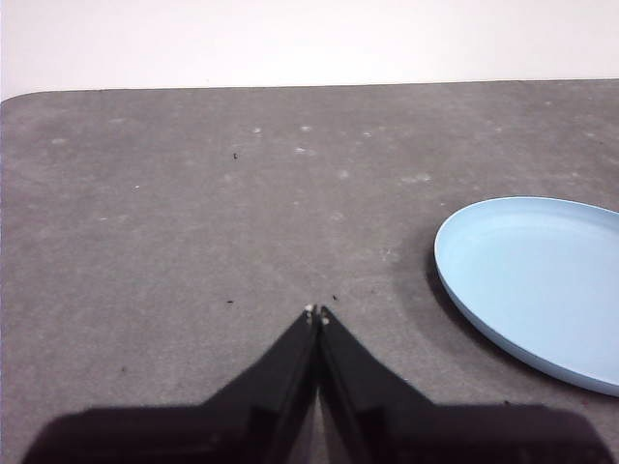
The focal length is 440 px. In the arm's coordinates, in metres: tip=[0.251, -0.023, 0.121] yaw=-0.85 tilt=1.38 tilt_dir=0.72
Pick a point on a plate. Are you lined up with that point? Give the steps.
Plate: at (527, 265)
Spot straight below the gripper: below the picture
Error right in the picture ≈ 0.166 m
Error up in the picture ≈ 0.179 m
Picture right, in the arm's axes = (cos(yaw), sin(yaw)) = (cos(-0.85), sin(-0.85)) = (0.660, -0.751)
Picture up, in the arm's axes = (-sin(yaw), cos(yaw)) = (0.751, 0.660)
Move = error right × picture right + error up × picture up = 0.166 × (0.660, -0.751) + 0.179 × (0.751, 0.660) = (0.244, -0.007) m
New position = tip + move = (0.251, -0.023) + (0.244, -0.007) = (0.495, -0.030) m
Length of the move = √(0.244² + (-0.007)²) = 0.244 m
Lined up (within 0.02 m)? 0.244 ≥ 0.02, so no
